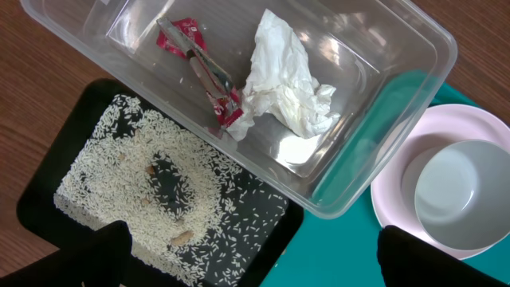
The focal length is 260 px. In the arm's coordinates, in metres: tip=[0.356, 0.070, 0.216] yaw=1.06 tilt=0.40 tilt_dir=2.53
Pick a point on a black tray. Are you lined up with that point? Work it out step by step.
Black tray: at (43, 219)
Going straight down, the gripper lands at: (247, 162)
Error right in the picture ≈ -0.235 m
Error up in the picture ≈ -0.067 m
Picture right, in the arm's axes = (cos(yaw), sin(yaw)) = (cos(1.06), sin(1.06)) = (0.489, 0.872)
Picture up, in the arm's axes = (-sin(yaw), cos(yaw)) = (-0.872, 0.489)
Move = error right × picture right + error up × picture up = -0.235 × (0.489, 0.872) + (-0.067) × (-0.872, 0.489) = (-0.056, -0.238) m
Target = tip + move = (0.356, 0.070) + (-0.056, -0.238) = (0.300, -0.168) m
Distance to move = √((-0.056)² + (-0.238)²) = 0.244 m
Lined up (within 0.02 m)? 0.244 ≥ 0.02, so no
